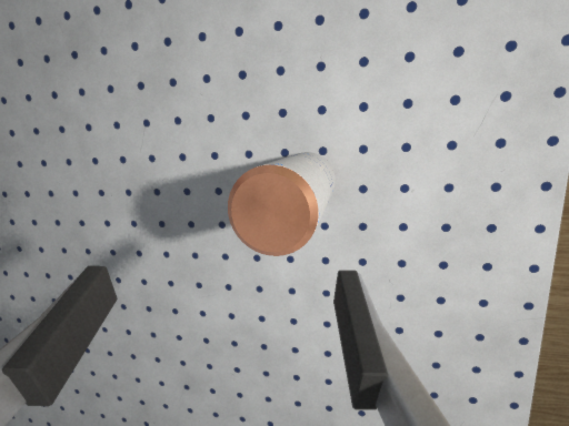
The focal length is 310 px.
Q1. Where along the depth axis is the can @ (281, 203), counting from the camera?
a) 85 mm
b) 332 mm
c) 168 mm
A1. c

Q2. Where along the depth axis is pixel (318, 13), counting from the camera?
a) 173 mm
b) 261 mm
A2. b

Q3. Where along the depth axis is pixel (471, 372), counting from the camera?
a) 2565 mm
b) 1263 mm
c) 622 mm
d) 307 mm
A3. d

